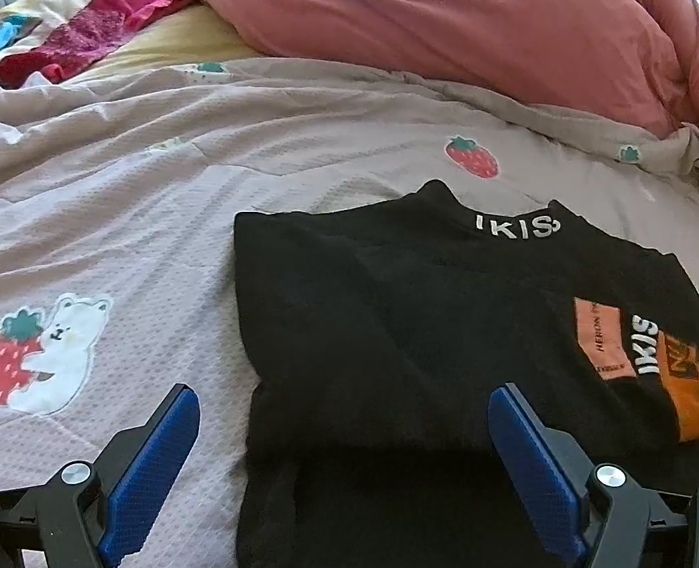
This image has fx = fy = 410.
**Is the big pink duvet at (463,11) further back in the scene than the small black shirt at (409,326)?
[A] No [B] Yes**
[B] Yes

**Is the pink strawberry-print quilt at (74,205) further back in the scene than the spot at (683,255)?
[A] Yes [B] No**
[B] No

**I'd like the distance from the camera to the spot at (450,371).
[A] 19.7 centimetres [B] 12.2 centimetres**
[A] 19.7 centimetres

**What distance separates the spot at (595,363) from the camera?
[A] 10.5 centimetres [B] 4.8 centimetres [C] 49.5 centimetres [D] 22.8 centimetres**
[D] 22.8 centimetres

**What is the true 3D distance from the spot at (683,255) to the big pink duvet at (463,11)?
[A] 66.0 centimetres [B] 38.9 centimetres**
[B] 38.9 centimetres

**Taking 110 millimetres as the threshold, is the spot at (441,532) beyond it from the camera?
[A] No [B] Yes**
[B] Yes

